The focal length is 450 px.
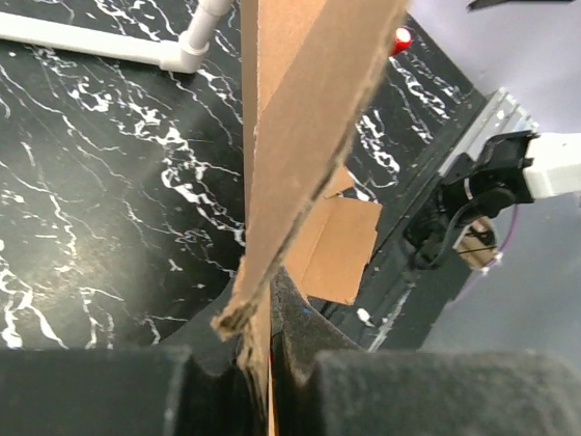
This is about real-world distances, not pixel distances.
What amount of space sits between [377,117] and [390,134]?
32 millimetres

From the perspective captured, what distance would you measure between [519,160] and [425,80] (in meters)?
0.264

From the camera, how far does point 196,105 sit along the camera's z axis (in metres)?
0.538

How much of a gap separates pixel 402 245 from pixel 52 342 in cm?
43.4

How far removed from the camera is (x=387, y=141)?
0.660 metres

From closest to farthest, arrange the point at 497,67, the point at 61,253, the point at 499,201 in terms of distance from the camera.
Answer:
the point at 61,253 < the point at 499,201 < the point at 497,67

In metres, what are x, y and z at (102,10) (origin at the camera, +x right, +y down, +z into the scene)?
(-0.224, -0.246, 0.520)

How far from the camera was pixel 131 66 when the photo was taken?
0.515 m

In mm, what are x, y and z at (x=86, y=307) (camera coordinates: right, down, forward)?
(-195, 86, 420)

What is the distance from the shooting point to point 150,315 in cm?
44.4

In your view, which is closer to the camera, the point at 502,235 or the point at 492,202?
the point at 492,202

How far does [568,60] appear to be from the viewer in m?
0.714

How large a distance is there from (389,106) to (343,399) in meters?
0.691

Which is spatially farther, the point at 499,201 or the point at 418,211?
the point at 418,211

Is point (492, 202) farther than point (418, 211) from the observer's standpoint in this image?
No

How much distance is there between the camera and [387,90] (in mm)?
691

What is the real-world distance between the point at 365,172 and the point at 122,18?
36.6 centimetres

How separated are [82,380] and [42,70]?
532 millimetres

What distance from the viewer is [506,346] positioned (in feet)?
2.097

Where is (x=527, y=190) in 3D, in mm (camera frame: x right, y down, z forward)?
(282, -33, 543)

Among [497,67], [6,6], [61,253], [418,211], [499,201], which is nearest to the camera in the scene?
[61,253]

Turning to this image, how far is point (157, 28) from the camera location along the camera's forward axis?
1.791ft

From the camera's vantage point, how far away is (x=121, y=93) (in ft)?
1.639
